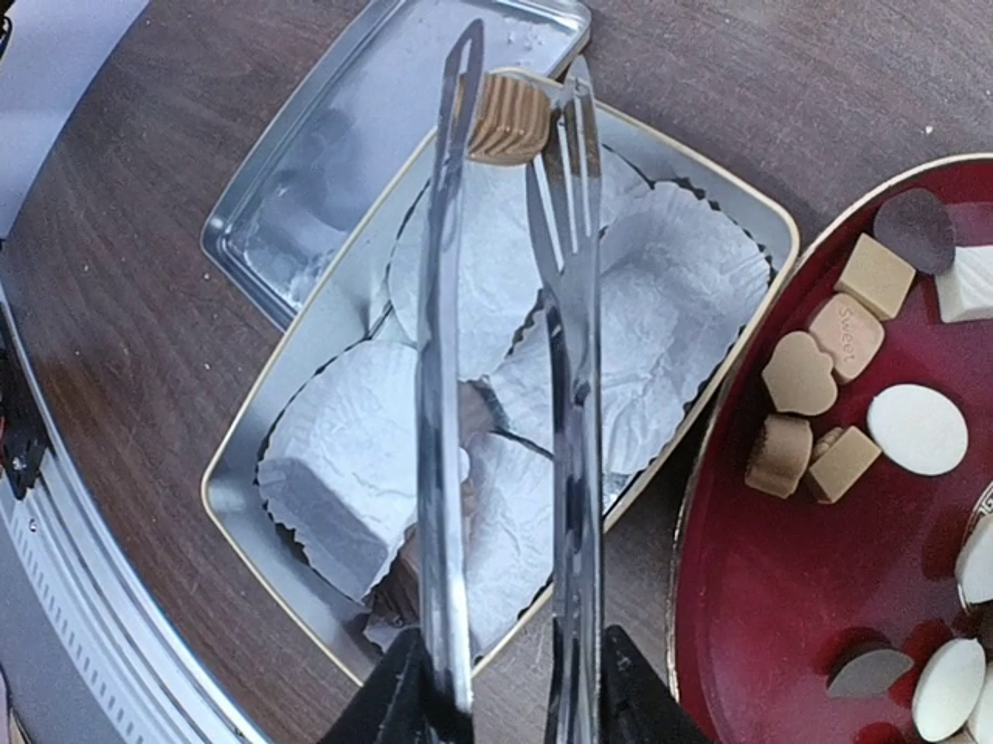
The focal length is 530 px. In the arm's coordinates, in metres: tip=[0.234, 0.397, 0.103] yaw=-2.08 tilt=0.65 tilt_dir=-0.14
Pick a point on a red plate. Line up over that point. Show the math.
Red plate: pixel (784, 582)
Going straight down, the gripper lands at: (512, 649)
Error right in the picture ≈ 0.073 m
Error up in the picture ≈ -0.008 m, after correcting for the viewing angle (in raw pixels, the point is above the landing spot)
Picture right, in the arm's axes = (cos(yaw), sin(yaw)) = (cos(-2.08), sin(-2.08)) = (-0.487, -0.873)
Picture up, in the arm's axes = (-sin(yaw), cos(yaw)) = (0.873, -0.487)
Move = error right * picture right + error up * picture up = 0.073 * (-0.487, -0.873) + (-0.008) * (0.873, -0.487) = (-0.043, -0.060) m
Goal = tip + move = (0.234, 0.397) + (-0.043, -0.060) = (0.191, 0.337) m
Length of the move = sqrt((-0.043)^2 + (-0.060)^2) = 0.074 m
Already lined up (within 0.02 m)? 0.074 >= 0.02, so no
